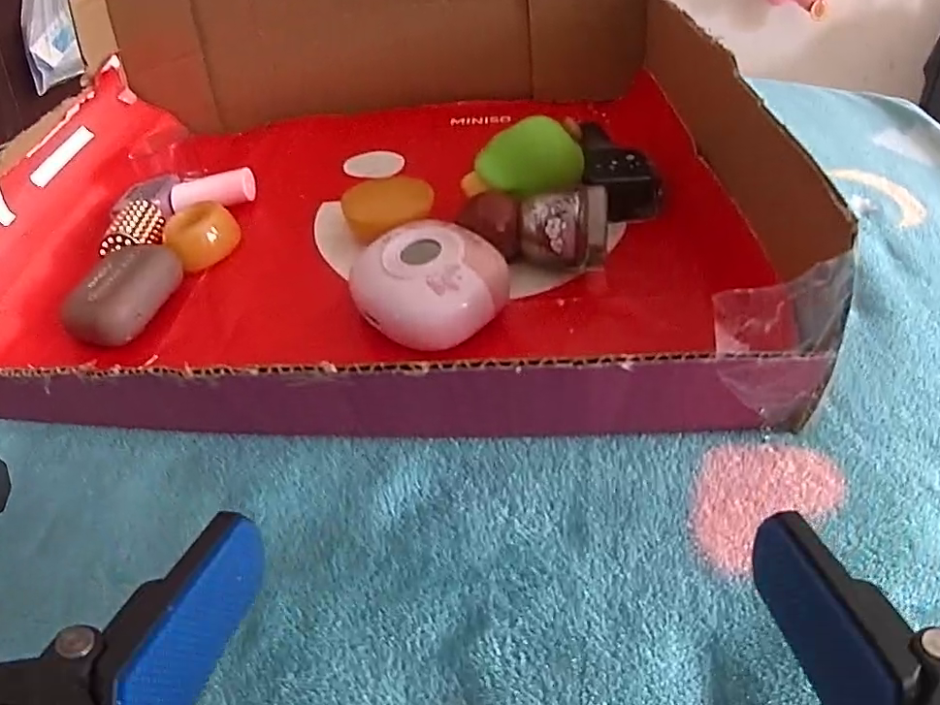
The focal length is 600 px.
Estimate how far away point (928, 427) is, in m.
0.156
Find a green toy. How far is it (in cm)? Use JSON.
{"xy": [529, 155], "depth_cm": 21.5}
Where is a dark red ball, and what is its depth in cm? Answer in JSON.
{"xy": [490, 220], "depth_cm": 21.0}
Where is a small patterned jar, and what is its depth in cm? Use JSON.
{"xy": [563, 228], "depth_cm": 19.9}
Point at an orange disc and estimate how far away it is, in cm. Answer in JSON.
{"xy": [386, 206], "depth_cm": 22.6}
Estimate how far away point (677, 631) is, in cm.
12.1
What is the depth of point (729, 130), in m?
0.191
